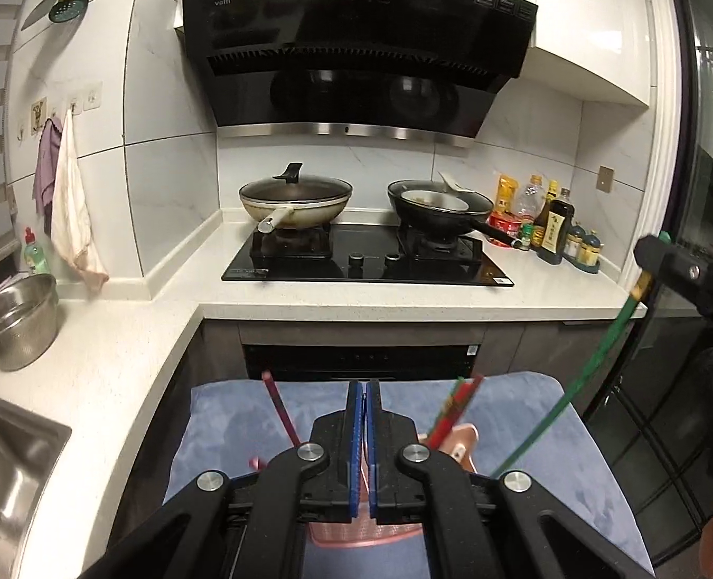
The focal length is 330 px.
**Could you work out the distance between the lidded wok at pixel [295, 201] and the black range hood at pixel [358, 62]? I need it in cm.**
roughly 45.6 centimetres

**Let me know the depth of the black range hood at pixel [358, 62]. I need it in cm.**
roughly 75.9 centimetres

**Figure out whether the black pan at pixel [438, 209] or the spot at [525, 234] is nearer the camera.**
the black pan at pixel [438, 209]

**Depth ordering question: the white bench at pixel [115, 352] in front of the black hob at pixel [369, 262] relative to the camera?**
yep

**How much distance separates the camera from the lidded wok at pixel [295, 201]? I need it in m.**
roughly 0.778 metres

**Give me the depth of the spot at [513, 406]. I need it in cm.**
roughly 50.9 centimetres

